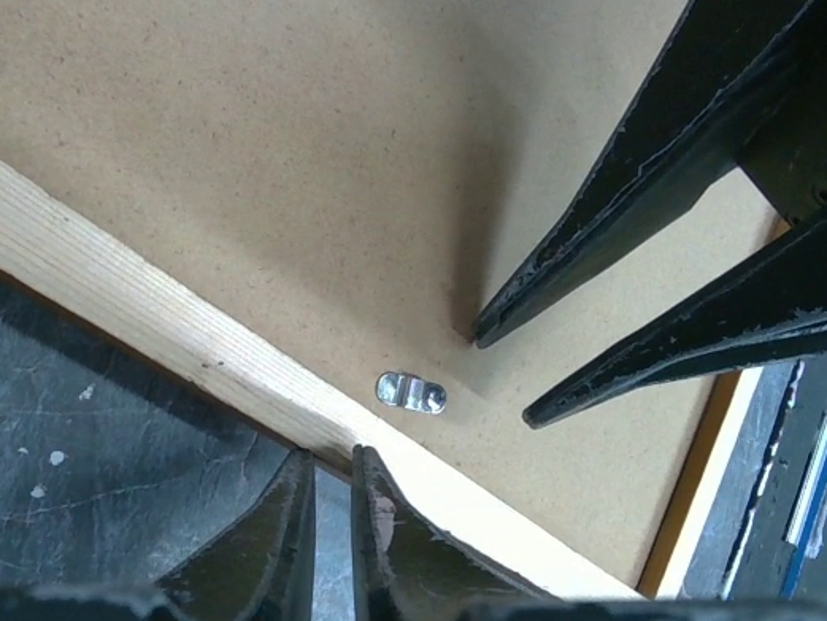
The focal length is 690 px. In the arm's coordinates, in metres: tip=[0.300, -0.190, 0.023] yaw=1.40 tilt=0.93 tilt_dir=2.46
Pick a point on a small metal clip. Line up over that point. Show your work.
Small metal clip: pixel (405, 391)
Where the gripper would land: (291, 448)
Error right in the image ≈ 0.025 m
Error up in the image ≈ 0.013 m
Image right, in the arm's axes = (cos(yaw), sin(yaw)) = (cos(1.40), sin(1.40)) = (0.170, 0.985)
Image up, in the arm's axes = (-sin(yaw), cos(yaw)) = (-0.985, 0.170)
Move = error right × image right + error up × image up = 0.025 × (0.170, 0.985) + 0.013 × (-0.985, 0.170) = (-0.009, 0.027) m
New position = tip + move = (0.300, -0.190) + (-0.009, 0.027) = (0.291, -0.163) m
Length of the move = √((-0.009)² + 0.027²) = 0.028 m
Lined up before the move (within 0.02 m)? 0.028 ≥ 0.02, so no
